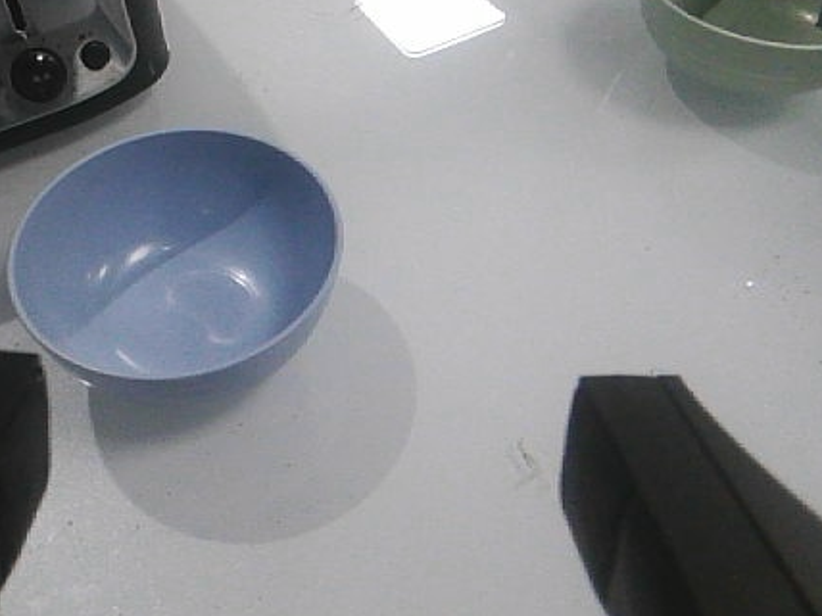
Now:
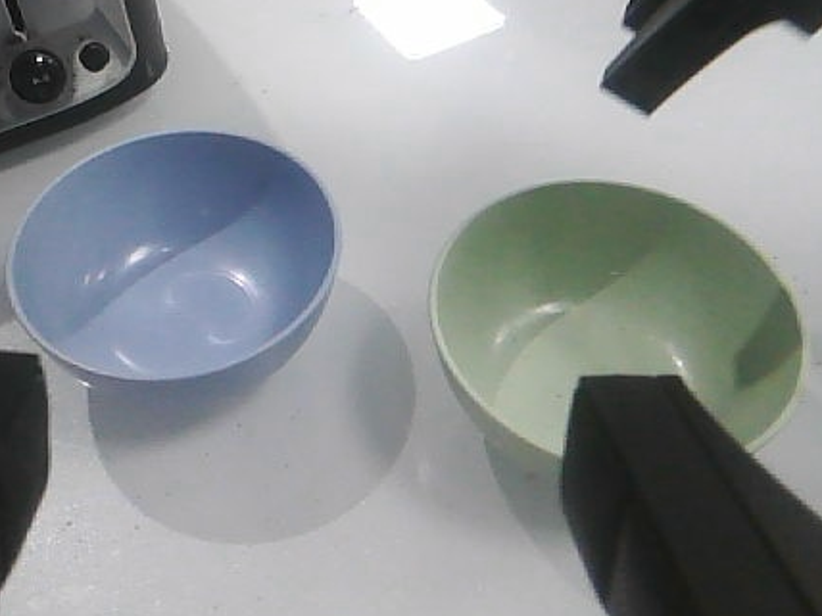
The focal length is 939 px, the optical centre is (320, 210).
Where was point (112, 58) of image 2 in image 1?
[113, 56]
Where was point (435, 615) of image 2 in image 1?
[437, 614]
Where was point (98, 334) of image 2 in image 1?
[99, 334]
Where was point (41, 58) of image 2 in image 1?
[42, 57]
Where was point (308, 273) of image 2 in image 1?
[309, 272]
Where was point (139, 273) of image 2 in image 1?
[139, 272]
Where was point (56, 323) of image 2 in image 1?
[57, 322]
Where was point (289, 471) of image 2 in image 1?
[290, 470]
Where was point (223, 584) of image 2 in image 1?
[225, 583]
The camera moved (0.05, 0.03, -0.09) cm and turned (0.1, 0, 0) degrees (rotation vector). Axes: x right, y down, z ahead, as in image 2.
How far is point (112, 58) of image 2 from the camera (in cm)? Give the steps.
Same point in image 1: (113, 56)
Lens distortion: small
Corrected for the turn = (113, 56) rotated by (-0.1, 0, 0) degrees = (113, 58)
Disparity in x = 113 − 112 = 1 px, too small to triangulate
Depth by eye ≈ 48.6 cm
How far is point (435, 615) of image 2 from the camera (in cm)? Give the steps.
Same point in image 1: (437, 614)
Lens distortion: small
Corrected for the turn = (437, 614) rotated by (-0.1, 0, 0) degrees = (437, 616)
Disparity in x = 437 − 435 = 2 px, too small to triangulate
Depth by eye ≈ 33.3 cm
